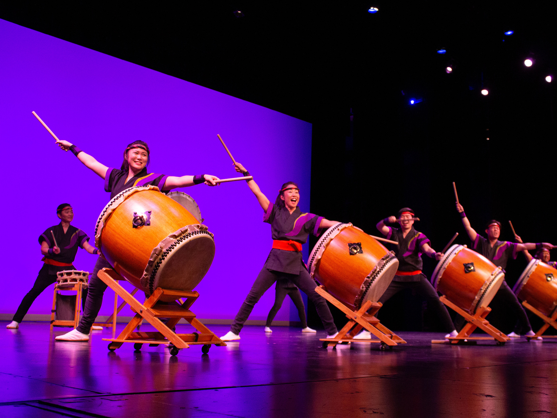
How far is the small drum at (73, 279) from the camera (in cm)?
446.1
